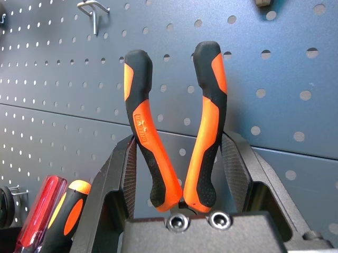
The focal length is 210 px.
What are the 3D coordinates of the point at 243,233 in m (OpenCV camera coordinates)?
(0.024, 0.033, 0.064)

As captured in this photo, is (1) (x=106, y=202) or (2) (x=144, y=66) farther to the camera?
(2) (x=144, y=66)

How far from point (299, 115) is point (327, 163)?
0.035m

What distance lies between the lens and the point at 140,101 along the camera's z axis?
0.128 meters

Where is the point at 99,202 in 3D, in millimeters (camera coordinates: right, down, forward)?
(-28, 31, 86)

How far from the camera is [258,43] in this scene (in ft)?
0.495

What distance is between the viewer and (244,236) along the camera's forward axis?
0.207 feet

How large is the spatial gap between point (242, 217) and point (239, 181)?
1.44 inches

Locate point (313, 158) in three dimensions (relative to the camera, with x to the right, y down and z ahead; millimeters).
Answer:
(97, 21, 136)

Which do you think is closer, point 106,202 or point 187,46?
point 106,202

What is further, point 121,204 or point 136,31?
point 136,31

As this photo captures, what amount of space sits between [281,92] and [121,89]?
0.151 meters

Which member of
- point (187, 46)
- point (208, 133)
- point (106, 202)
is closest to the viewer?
point (106, 202)

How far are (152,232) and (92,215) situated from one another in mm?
28

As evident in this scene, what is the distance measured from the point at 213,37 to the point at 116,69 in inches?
4.29

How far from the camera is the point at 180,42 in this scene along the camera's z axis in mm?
184

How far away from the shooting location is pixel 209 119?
126 mm

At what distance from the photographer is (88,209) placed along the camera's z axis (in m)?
0.084

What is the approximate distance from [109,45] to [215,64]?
0.489 feet

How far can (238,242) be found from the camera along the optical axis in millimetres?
62

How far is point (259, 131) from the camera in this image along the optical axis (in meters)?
0.152

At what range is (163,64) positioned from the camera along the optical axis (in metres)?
0.194

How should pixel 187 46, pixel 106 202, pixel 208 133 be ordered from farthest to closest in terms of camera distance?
1. pixel 187 46
2. pixel 208 133
3. pixel 106 202
